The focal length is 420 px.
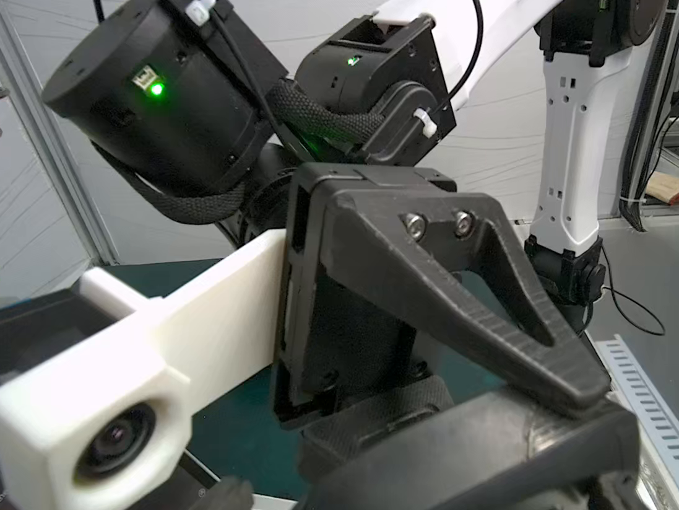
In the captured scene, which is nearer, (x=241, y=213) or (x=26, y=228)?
(x=241, y=213)

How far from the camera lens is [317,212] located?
12.4cm

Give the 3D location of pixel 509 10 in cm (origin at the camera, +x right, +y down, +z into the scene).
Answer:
(10.1, -13.6, 23.6)

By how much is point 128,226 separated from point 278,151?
2.559ft

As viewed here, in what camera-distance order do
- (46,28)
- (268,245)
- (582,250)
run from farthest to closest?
1. (46,28)
2. (582,250)
3. (268,245)

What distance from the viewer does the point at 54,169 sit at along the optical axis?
0.847 meters

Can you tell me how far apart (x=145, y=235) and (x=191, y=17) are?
0.781 m

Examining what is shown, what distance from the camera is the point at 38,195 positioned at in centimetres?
83.0

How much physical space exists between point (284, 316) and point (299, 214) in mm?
33

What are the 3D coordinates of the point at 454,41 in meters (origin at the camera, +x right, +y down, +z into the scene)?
(0.061, -0.105, 0.215)

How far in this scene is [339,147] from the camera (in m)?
0.187

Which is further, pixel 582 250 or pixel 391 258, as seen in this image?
pixel 582 250

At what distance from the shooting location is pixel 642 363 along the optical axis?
460mm

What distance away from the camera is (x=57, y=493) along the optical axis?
10.1 centimetres

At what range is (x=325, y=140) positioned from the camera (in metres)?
0.187

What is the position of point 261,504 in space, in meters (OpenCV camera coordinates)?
(-0.071, 0.225, 0.415)

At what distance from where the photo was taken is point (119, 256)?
0.913 meters

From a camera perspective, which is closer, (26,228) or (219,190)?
(219,190)

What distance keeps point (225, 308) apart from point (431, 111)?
0.130 m

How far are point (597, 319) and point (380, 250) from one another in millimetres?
562

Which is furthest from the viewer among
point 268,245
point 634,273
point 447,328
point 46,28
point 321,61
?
point 46,28

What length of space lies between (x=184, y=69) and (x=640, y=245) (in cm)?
78.6

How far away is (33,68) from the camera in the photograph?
0.792 metres
